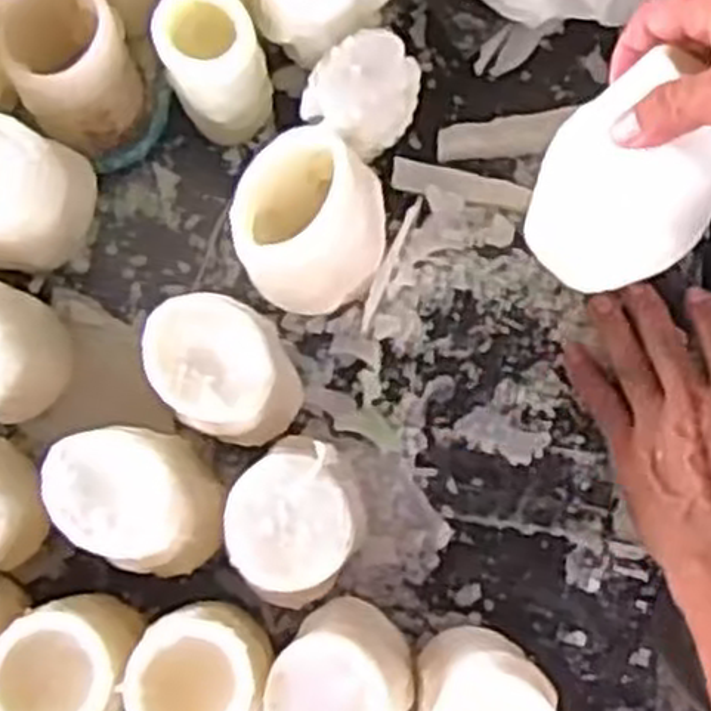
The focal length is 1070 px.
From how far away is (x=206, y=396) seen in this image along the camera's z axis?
0.514m

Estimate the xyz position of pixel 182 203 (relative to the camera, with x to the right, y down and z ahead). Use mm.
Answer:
(-104, -92, 639)

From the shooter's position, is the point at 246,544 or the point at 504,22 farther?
the point at 504,22

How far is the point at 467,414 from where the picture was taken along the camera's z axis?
61.2 cm

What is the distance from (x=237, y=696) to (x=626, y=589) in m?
0.224

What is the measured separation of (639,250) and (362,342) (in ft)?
0.565

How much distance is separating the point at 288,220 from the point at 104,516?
0.188m

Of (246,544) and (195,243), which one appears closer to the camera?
(246,544)

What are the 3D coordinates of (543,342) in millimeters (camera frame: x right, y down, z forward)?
(108, -8, 616)

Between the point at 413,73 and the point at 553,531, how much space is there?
26.2 centimetres

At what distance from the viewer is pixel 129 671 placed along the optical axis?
495mm

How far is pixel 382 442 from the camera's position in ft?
2.005

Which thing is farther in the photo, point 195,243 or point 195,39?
point 195,243

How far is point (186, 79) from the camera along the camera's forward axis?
0.547 m

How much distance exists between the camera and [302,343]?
2.039ft

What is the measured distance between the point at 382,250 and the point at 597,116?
0.142m

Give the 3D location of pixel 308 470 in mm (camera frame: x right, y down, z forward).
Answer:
(-22, 54, 509)

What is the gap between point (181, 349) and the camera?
51.6 centimetres

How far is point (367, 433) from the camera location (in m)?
0.612

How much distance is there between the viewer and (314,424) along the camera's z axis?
0.613 meters

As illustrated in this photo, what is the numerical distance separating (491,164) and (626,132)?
0.151 metres
